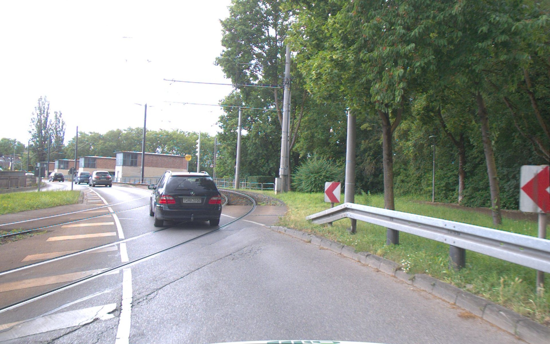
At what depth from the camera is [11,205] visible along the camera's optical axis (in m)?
15.7

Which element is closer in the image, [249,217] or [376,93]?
[376,93]

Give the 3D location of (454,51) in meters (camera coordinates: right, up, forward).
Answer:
(3.87, 2.48, 10.21)

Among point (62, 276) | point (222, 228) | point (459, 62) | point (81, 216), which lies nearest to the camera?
point (62, 276)

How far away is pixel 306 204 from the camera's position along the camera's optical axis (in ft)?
66.6

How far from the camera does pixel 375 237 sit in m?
8.70

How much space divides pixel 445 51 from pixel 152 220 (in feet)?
30.4

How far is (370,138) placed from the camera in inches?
1528

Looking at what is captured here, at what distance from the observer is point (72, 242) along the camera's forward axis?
9765 millimetres

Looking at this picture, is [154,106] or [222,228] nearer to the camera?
[222,228]

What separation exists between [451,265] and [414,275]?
509mm

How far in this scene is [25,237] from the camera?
10.7m

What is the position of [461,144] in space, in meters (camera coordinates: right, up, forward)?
(11.78, 1.53, 29.85)

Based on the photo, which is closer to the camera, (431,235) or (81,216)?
(431,235)

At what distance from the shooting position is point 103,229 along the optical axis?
38.4 feet

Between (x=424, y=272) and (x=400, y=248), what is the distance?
1380 millimetres

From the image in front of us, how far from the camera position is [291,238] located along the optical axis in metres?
10.6

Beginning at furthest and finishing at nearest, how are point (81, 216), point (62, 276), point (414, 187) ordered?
1. point (414, 187)
2. point (81, 216)
3. point (62, 276)

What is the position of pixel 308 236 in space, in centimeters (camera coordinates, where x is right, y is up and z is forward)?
(64, -143, 1044)

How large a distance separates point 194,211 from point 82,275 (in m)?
4.97

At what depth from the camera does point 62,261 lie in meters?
7.79

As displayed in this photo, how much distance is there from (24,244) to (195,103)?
894 inches

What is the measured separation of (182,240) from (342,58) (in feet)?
17.6
